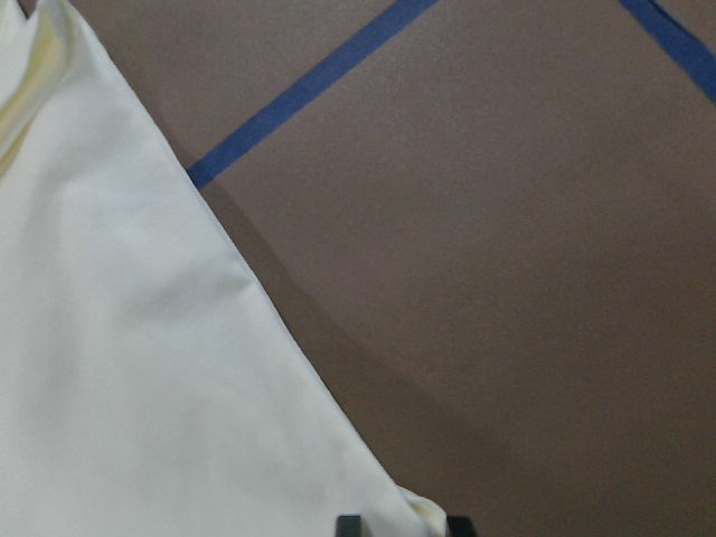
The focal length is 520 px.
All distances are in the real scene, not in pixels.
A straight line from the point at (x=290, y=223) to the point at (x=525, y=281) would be 8.6 centimetres long.
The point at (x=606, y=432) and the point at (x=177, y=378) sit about 15.0 centimetres from each other.
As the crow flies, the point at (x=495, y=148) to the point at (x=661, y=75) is 5.7 centimetres.
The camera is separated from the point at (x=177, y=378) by 19.5 centimetres.
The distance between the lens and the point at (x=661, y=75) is 16.9 centimetres.
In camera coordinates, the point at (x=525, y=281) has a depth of 17.2 centimetres.
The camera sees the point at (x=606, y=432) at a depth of 16.3 centimetres.
